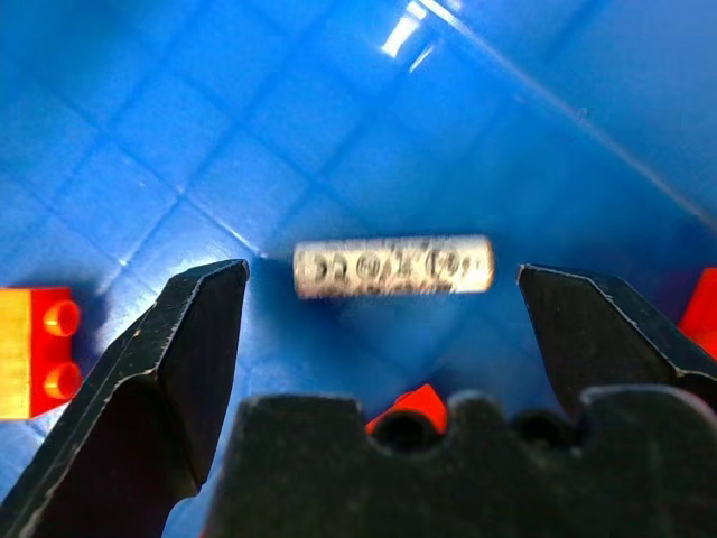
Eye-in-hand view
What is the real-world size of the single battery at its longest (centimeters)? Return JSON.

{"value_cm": 5}

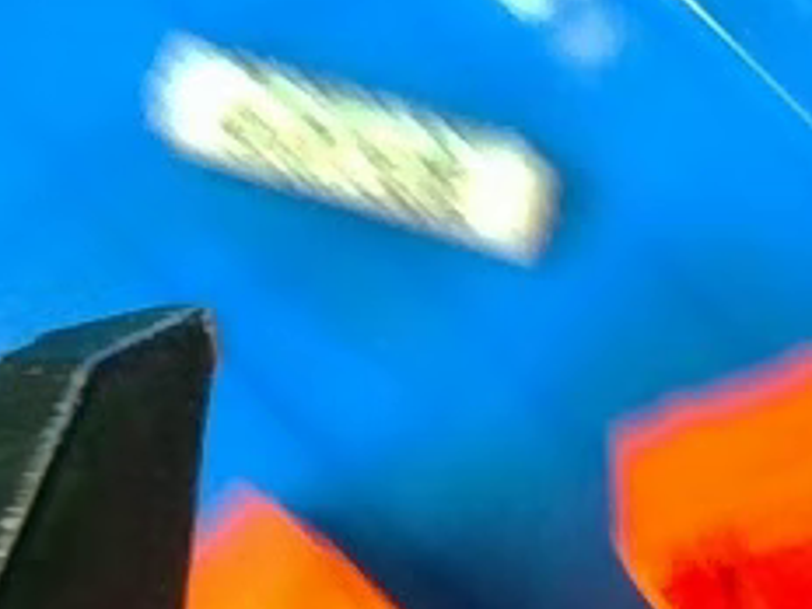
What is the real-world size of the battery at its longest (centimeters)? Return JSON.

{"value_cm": 5}

